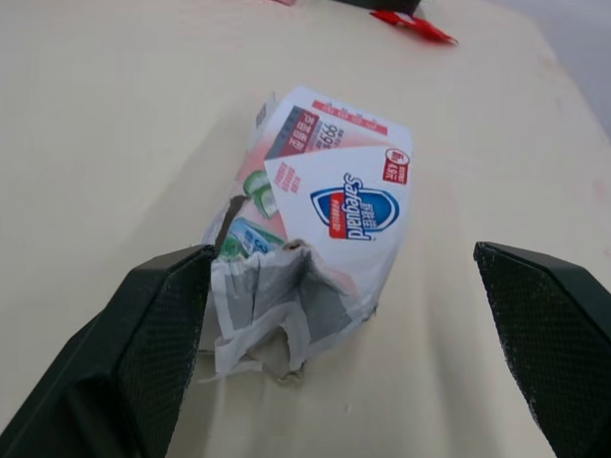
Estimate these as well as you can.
* **the pack at x=322, y=195 observed depth:** 131 mm
* **the surface at x=284, y=376 observed depth:** 117 mm
* **the surface at x=170, y=359 observed depth:** 72 mm
* **the surface at x=252, y=249 observed depth:** 105 mm
* **the surface at x=453, y=406 observed depth:** 122 mm
* **the surface at x=191, y=331 observed depth:** 84 mm
* **range to the surface at x=316, y=374:** 121 mm
